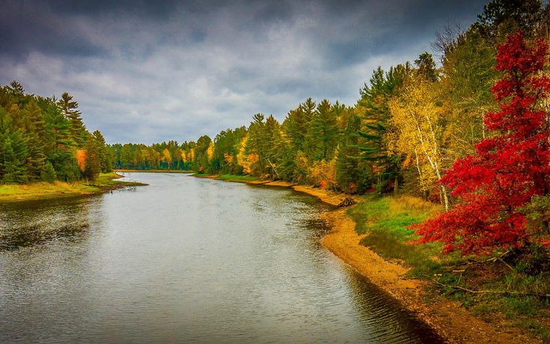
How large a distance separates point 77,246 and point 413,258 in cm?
2530

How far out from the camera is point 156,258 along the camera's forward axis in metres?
24.0

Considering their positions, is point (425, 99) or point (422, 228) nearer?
point (422, 228)

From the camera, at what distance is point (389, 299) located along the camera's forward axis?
16.3 metres

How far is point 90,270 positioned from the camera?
21324 millimetres

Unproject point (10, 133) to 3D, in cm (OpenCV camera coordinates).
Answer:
(-5053, -731, 6415)

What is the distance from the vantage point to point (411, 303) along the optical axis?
15.4 meters

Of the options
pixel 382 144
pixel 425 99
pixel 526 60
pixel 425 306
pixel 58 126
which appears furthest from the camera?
pixel 58 126

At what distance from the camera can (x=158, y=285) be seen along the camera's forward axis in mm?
18760

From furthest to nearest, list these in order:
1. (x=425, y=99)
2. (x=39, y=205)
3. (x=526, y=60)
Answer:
(x=39, y=205) > (x=425, y=99) > (x=526, y=60)

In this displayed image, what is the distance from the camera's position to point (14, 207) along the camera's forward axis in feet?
158

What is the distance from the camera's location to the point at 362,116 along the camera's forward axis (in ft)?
160

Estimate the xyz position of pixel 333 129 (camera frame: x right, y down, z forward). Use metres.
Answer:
(13.32, -9.66, 75.76)

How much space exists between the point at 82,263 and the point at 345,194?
4293 centimetres

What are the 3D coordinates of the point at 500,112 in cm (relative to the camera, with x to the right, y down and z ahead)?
(860, -226, 1280)

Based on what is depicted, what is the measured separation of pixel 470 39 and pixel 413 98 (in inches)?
284

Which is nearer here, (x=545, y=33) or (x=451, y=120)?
(x=545, y=33)

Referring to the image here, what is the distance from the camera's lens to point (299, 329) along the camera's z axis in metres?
13.7

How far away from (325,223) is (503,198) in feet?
78.5

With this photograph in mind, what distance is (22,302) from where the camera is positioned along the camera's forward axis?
16.2m

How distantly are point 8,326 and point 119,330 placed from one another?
15.3 feet

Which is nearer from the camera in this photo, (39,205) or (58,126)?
(39,205)

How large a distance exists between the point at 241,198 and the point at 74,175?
4011 cm
